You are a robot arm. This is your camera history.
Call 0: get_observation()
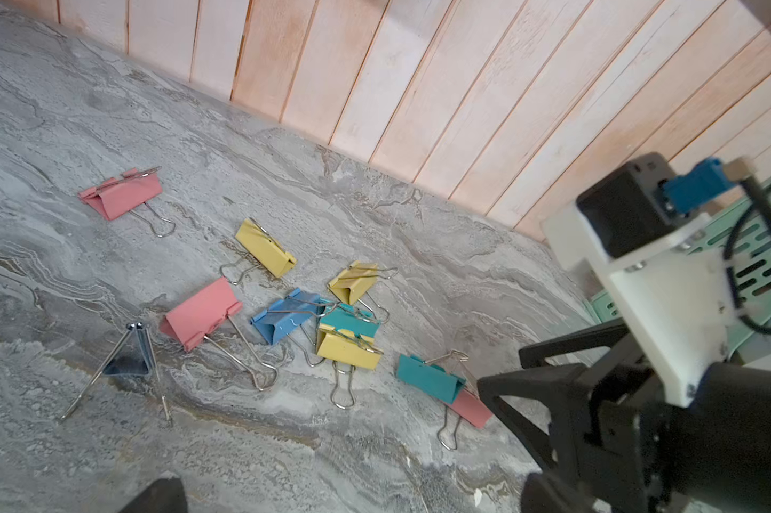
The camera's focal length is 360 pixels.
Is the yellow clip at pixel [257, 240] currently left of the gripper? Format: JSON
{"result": true}
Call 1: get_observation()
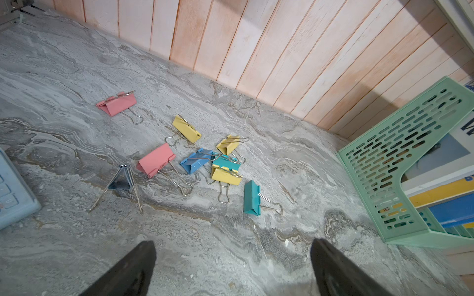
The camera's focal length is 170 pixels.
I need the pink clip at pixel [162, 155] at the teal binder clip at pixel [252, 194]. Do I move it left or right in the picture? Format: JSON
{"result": "right"}
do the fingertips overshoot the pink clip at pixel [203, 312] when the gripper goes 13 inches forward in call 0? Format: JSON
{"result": true}
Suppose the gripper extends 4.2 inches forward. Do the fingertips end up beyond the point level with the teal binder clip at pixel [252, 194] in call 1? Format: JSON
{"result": false}
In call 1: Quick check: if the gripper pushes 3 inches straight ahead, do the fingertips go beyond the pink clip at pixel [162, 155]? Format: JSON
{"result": false}
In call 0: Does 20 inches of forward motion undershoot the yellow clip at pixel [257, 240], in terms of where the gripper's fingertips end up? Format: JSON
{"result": false}
